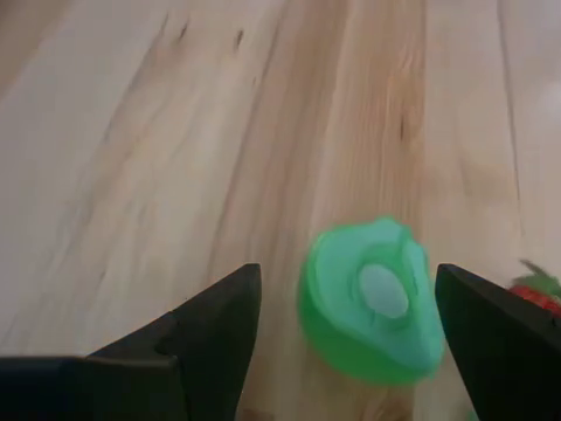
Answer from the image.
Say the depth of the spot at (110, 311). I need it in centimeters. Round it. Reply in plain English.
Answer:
Along the camera's viewing axis, the spot at (110, 311) is 13 cm out.
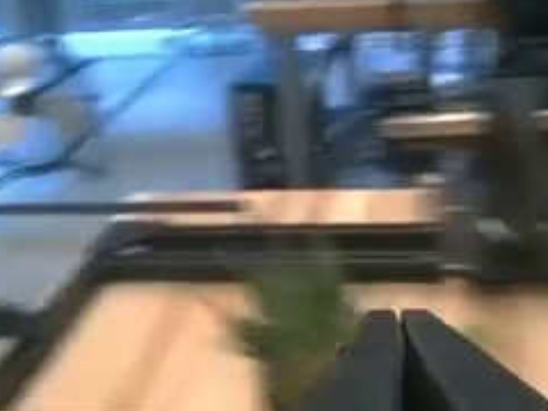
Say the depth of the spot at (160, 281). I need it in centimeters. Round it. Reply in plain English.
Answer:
Along the camera's viewing axis, the spot at (160, 281) is 66 cm out.
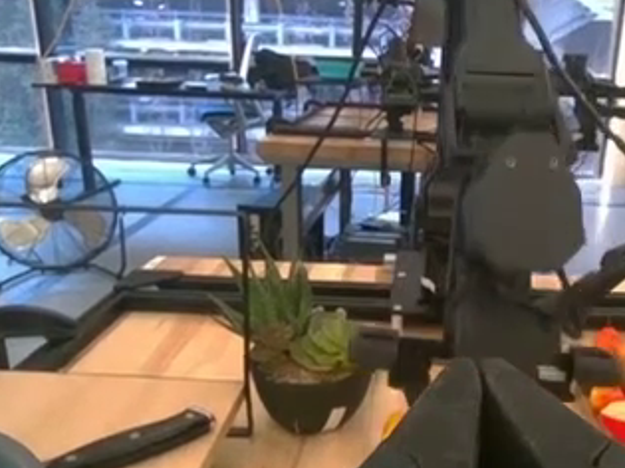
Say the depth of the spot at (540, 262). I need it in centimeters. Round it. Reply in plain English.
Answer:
Along the camera's viewing axis, the spot at (540, 262) is 33 cm out.
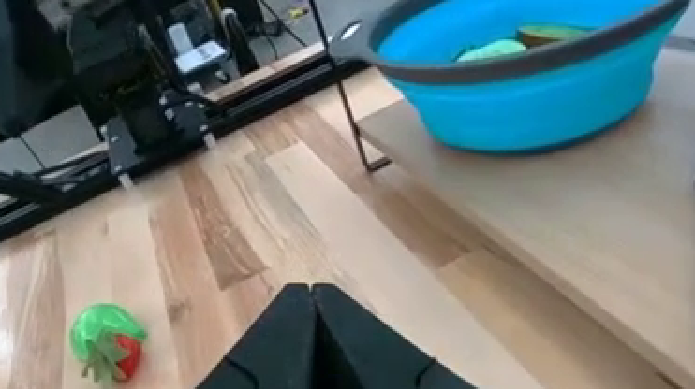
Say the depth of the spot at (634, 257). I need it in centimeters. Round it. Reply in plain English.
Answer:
Along the camera's viewing axis, the spot at (634, 257) is 30 cm out.
